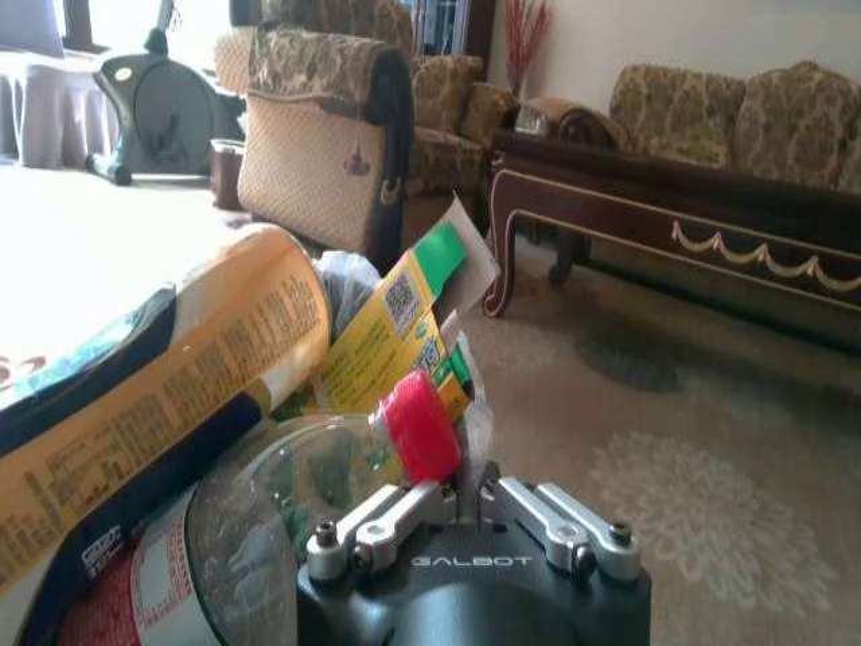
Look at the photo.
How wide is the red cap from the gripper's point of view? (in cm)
2.1 centimeters

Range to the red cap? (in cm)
16.1 centimeters

